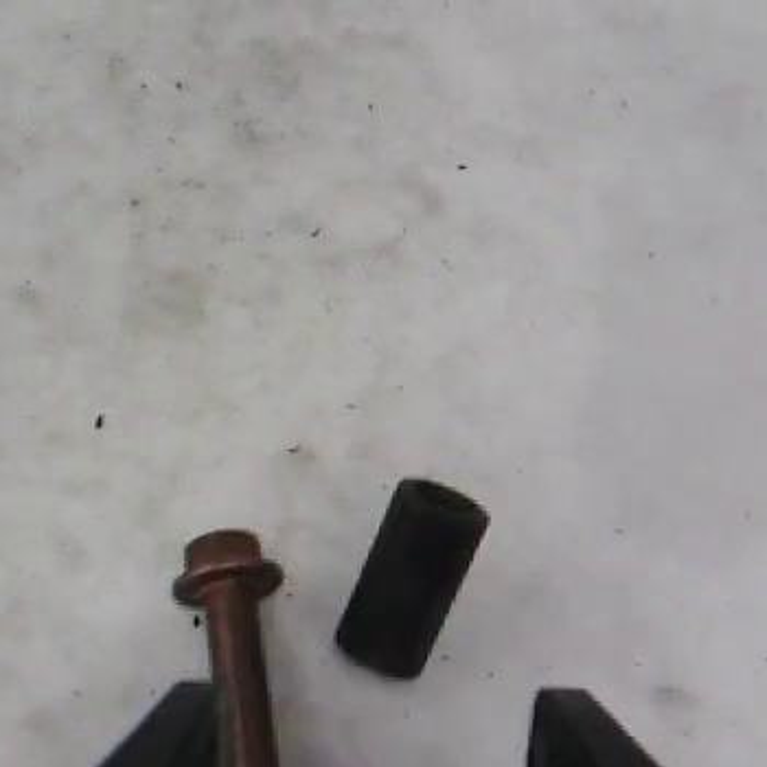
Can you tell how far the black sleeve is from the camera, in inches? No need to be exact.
8
